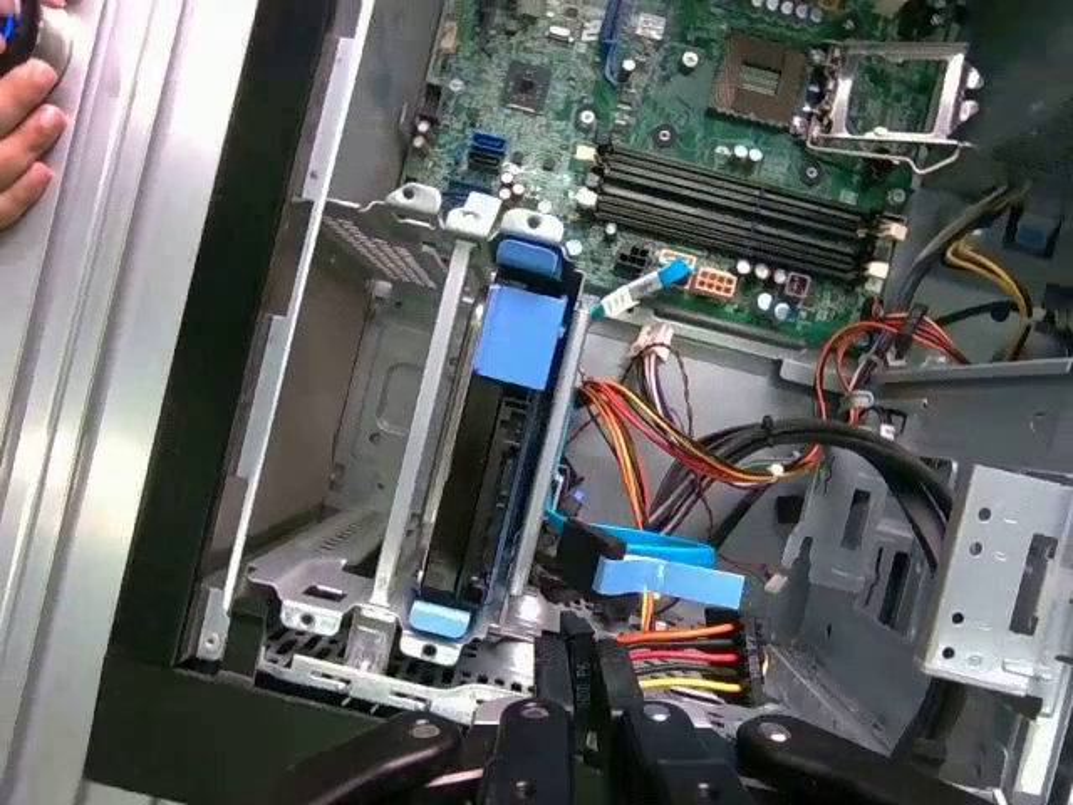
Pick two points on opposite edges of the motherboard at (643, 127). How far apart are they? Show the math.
Real size ~ 24.1 cm
Opposite edges: (428, 85), (910, 181)
Apparent size = sqrt((910 - 428)**2 + (181 - 85)**2) = 491 px
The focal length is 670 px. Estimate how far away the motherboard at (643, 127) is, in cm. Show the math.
Distance = focal length * real size / apparent size = 670 * 24.1 / 491 = 32.9 cm
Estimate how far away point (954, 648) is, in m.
0.184
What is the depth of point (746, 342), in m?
0.338
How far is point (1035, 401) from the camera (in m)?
0.211
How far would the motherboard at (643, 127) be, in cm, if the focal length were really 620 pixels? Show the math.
Distance = focal length * real size / apparent size = 620 * 24.1 / 491 = 30.4 cm
